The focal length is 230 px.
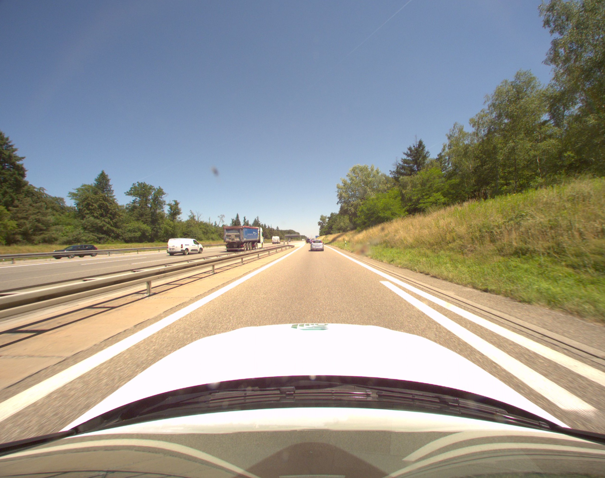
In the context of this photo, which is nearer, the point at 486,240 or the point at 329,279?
the point at 329,279

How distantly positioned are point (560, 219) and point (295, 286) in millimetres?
8352

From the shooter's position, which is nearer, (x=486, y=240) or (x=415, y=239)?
(x=486, y=240)

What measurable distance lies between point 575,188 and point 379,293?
7759mm

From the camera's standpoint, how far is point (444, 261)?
918 cm

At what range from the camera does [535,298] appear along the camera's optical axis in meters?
4.76

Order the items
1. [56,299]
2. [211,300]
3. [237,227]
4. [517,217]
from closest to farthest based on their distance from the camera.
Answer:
[56,299]
[211,300]
[517,217]
[237,227]

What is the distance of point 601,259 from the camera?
5.23 meters

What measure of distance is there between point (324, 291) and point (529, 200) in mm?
9776

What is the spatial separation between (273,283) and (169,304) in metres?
3.11

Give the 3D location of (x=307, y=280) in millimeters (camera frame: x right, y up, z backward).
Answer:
(32, -1536, -8201)

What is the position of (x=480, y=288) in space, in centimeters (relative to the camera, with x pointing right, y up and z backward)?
(476, -138, -619)

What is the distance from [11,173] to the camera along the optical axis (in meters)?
49.2

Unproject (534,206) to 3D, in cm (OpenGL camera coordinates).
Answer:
(854, 115, -848)

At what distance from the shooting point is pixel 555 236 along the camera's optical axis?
654cm

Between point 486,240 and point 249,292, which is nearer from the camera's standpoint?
point 249,292

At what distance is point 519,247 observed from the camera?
734 cm

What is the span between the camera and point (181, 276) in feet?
30.4

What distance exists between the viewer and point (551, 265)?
5920 mm

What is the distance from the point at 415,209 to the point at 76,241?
76787mm

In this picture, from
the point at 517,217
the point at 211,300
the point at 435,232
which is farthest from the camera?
the point at 435,232

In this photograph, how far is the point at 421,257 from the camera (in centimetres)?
1093

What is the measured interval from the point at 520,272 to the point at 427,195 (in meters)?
29.2
